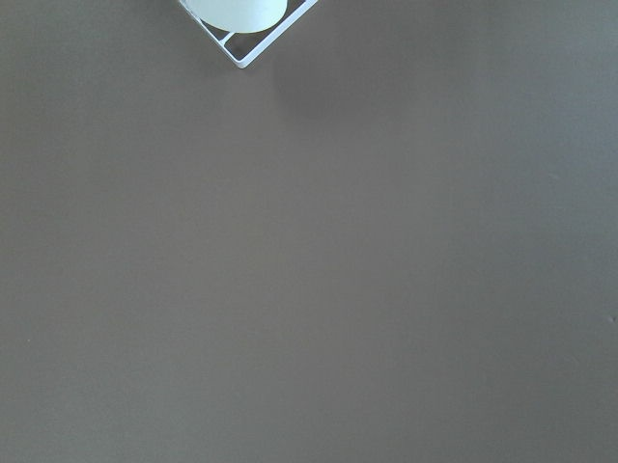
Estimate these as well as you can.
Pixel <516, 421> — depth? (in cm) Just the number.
39.9
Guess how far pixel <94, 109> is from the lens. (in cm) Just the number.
42.0
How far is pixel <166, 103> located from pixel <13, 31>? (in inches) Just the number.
6.6
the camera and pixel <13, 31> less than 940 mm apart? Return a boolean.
true
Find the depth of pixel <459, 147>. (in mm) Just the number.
405
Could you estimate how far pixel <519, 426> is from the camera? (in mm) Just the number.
398
